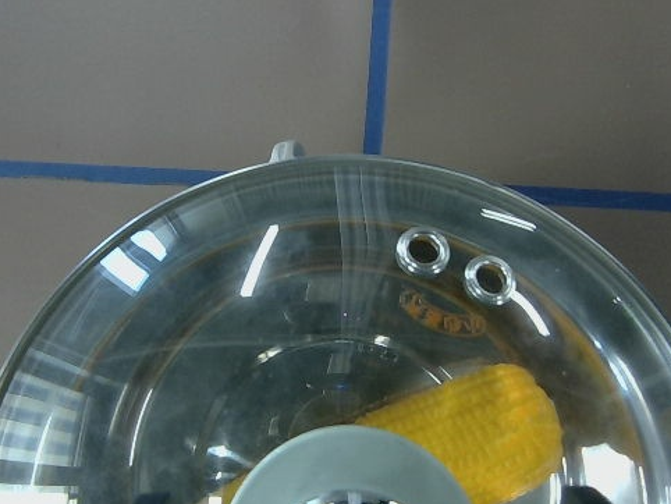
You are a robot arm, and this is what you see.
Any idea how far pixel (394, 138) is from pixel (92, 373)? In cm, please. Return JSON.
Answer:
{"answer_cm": 20.6}
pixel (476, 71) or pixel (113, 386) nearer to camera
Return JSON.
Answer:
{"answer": "pixel (113, 386)"}
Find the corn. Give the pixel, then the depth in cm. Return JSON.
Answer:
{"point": [478, 426], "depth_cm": 24.3}
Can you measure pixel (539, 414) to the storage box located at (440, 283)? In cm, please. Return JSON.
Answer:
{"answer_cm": null}
